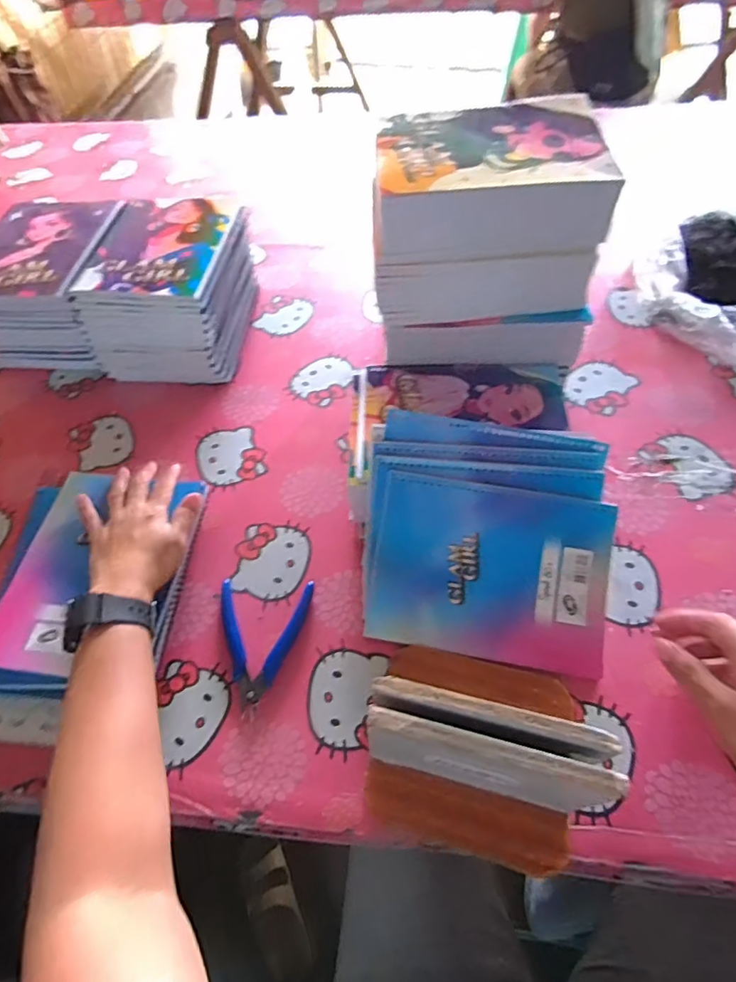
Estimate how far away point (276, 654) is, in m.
0.468
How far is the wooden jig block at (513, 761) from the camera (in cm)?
37.8
